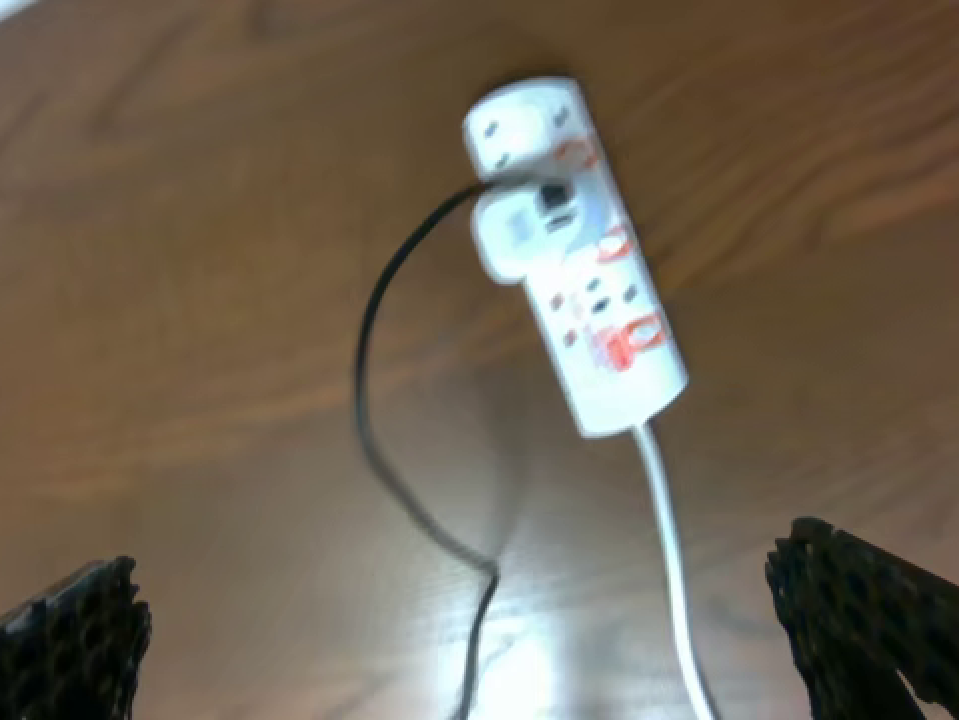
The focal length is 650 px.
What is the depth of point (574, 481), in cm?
40.1
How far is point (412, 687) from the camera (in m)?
0.432
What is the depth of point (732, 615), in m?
0.387
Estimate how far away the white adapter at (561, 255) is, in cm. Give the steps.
Actual size ≈ 20.6 cm
Opposite edges: (497, 90), (629, 429)
Apparent size = √((629 − 497)² + (429 − 90)²) = 364 px
Distance from the camera = focal length × actual size ÷ apparent size = 650 × 20.6 ÷ 364 = 36.8 cm
